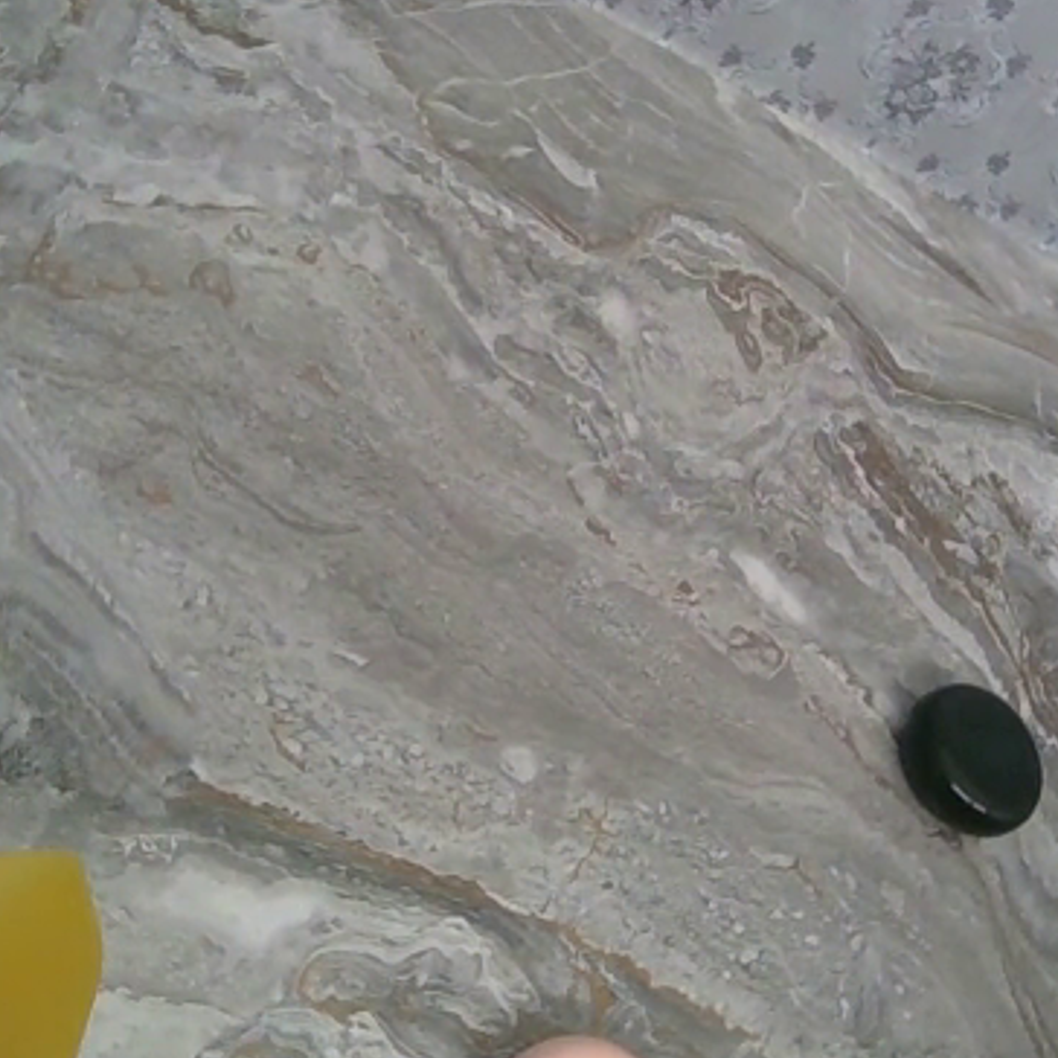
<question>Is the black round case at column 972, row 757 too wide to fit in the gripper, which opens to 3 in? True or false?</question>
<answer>false</answer>
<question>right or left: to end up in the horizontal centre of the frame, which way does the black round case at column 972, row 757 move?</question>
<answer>left</answer>
